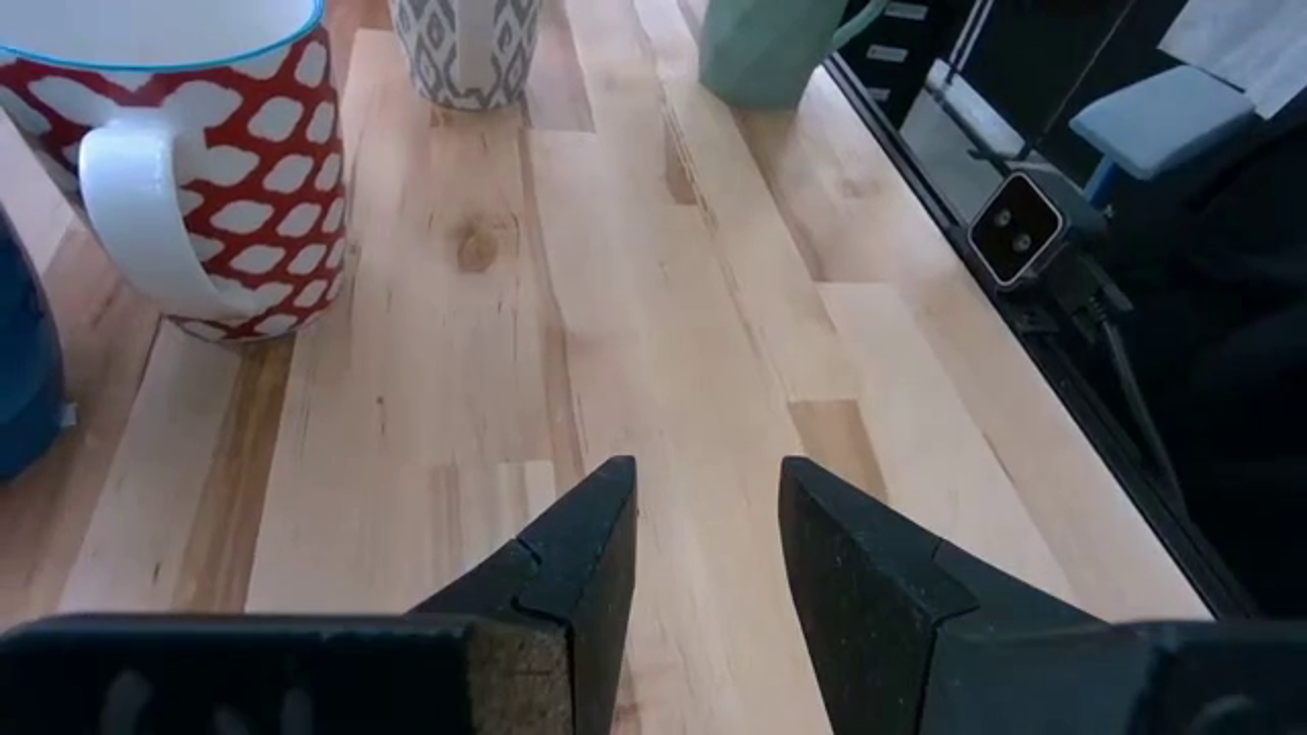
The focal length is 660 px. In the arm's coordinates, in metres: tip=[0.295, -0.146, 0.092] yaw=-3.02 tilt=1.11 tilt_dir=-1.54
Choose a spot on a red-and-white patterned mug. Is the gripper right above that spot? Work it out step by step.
Red-and-white patterned mug: at (170, 103)
Going straight down, the gripper lands at: (629, 690)
Gap right in the image ≈ -0.130 m
Gap up in the image ≈ 0.093 m
Image right, in the arm's axes = (cos(yaw), sin(yaw)) = (cos(-3.02), sin(-3.02)) = (-0.993, -0.121)
Image up, in the arm's axes = (-sin(yaw), cos(yaw)) = (0.121, -0.993)
Move = gap right × image right + gap up × image up = -0.130 × (-0.993, -0.121) + 0.093 × (0.121, -0.993) = (0.140, -0.077) m
Target = tip + move = (0.295, -0.146) + (0.140, -0.077) = (0.435, -0.223) m
Distance to move = √(0.140² + (-0.077)²) = 0.160 m
Lined up (within 0.02 m)? 0.160 ≥ 0.02, so no
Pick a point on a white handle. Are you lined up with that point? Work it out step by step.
White handle: at (125, 164)
Going straight down, the gripper lands at: (629, 690)
Gap right in the image ≈ -0.132 m
Gap up in the image ≈ 0.075 m
Image right, in the arm's axes = (cos(yaw), sin(yaw)) = (cos(-3.02), sin(-3.02)) = (-0.993, -0.121)
Image up, in the arm's axes = (-sin(yaw), cos(yaw)) = (0.121, -0.993)
Move = gap right × image right + gap up × image up = -0.132 × (-0.993, -0.121) + 0.075 × (0.121, -0.993) = (0.140, -0.059) m
Target = tip + move = (0.295, -0.146) + (0.140, -0.059) = (0.435, -0.205) m
Distance to move = √(0.140² + (-0.059)²) = 0.152 m
Lined up (within 0.02 m)? 0.152 ≥ 0.02, so no
